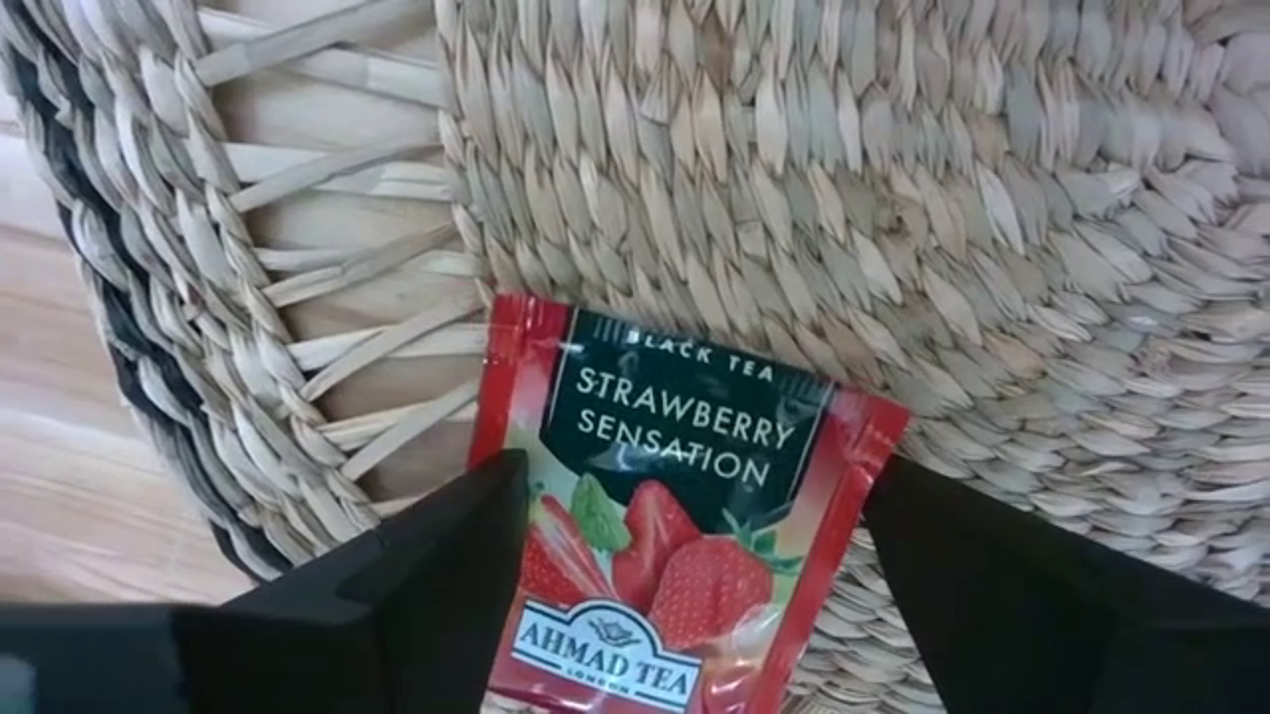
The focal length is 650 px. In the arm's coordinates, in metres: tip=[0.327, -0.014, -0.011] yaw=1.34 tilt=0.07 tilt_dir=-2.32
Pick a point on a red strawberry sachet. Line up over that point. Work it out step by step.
Red strawberry sachet: pixel (665, 526)
Going straight down, the gripper lands at: (700, 470)
Gap right in the picture ≈ -0.005 m
Gap up in the picture ≈ 0.001 m
Picture right, in the arm's axes = (cos(yaw), sin(yaw)) = (cos(1.34), sin(1.34)) = (0.229, 0.973)
Picture up, in the arm's axes = (-sin(yaw), cos(yaw)) = (-0.973, 0.229)
Move = gap right * picture right + gap up * picture up = -0.005 * (0.229, 0.973) + 0.001 * (-0.973, 0.229) = (-0.002, -0.005) m
New position = tip + move = (0.327, -0.014) + (-0.002, -0.005) = (0.325, -0.019) m
Distance to move = sqrt((-0.002)^2 + (-0.005)^2) = 0.005 m
Lined up already (within 0.02 m)? 0.005 < 0.02, so yes
